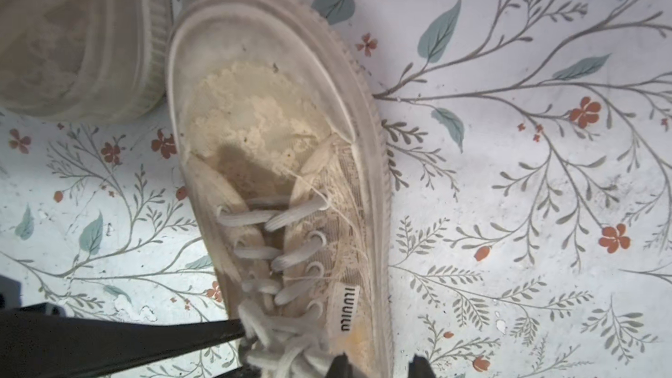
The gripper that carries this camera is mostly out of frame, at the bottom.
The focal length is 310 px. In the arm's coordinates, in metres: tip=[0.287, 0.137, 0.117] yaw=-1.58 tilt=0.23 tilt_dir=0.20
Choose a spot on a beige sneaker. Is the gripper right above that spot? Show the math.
Beige sneaker: pixel (277, 123)
Where the gripper would land: (389, 249)
Offset right in the picture: about -0.052 m
Offset up in the picture: about 0.069 m
Picture right, in the arm's axes = (cos(yaw), sin(yaw)) = (cos(-1.58), sin(-1.58)) = (-0.009, -1.000)
Picture up, in the arm's axes = (-sin(yaw), cos(yaw)) = (1.000, -0.009)
Move = offset right * picture right + offset up * picture up = -0.052 * (-0.009, -1.000) + 0.069 * (1.000, -0.009) = (0.069, 0.051) m
Goal = tip + move = (0.287, 0.137) + (0.069, 0.051) = (0.356, 0.188) m
Length of the move = sqrt(0.069^2 + 0.051^2) = 0.086 m
Lined up (within 0.02 m)? 0.086 >= 0.02, so no
